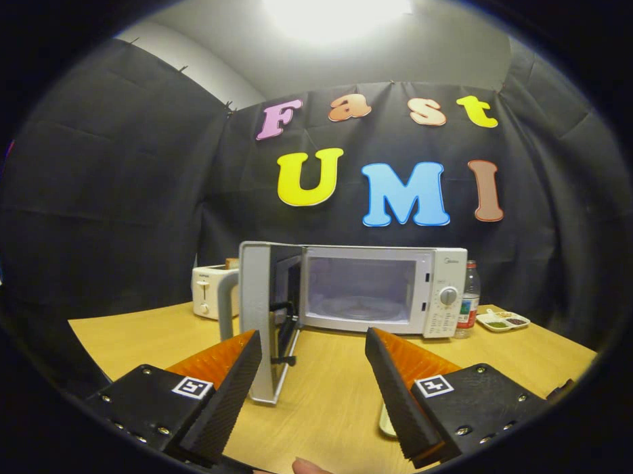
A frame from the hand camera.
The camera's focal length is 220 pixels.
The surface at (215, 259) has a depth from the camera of 999 mm.
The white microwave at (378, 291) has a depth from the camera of 487 mm.
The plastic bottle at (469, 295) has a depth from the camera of 380 mm.
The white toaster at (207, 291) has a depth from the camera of 522 mm.
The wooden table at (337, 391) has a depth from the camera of 244 mm.
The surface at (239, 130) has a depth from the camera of 1115 mm.
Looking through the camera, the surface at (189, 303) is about 660 mm away.
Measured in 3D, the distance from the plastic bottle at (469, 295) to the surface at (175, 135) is 1356 mm.
